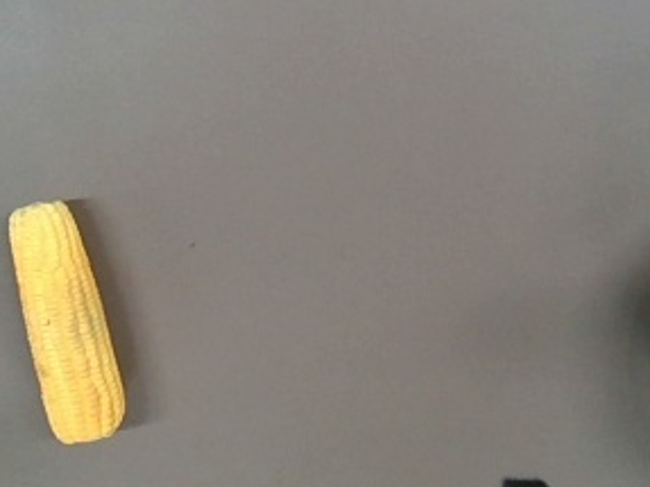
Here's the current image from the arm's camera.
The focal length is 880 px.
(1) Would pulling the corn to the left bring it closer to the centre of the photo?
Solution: no
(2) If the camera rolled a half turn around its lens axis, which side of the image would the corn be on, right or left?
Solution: right
